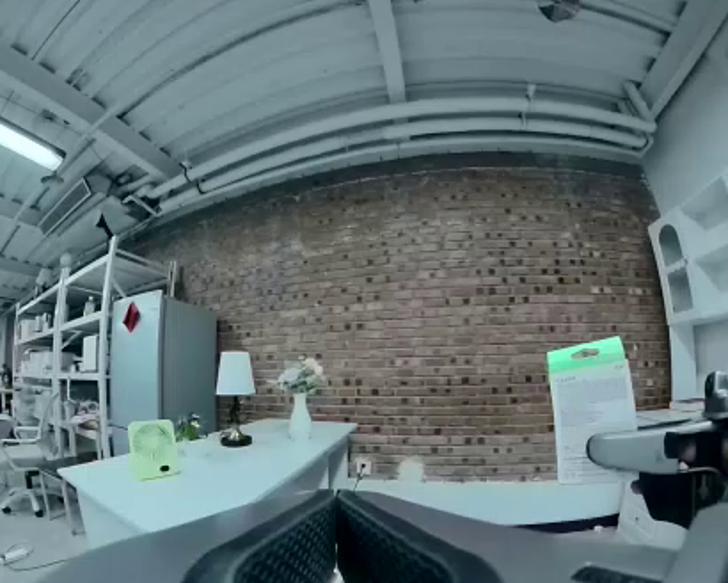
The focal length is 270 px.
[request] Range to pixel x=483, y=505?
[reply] about 1.23 metres
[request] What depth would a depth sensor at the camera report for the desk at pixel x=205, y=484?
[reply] about 0.50 metres
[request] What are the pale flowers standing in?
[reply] A white vase
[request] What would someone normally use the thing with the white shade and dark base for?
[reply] It is a lamp, normally used to light up a room or table.
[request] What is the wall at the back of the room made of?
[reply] Brown brick
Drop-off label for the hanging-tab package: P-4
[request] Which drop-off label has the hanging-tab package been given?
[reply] The hanging-tab package has been given the label P-4.
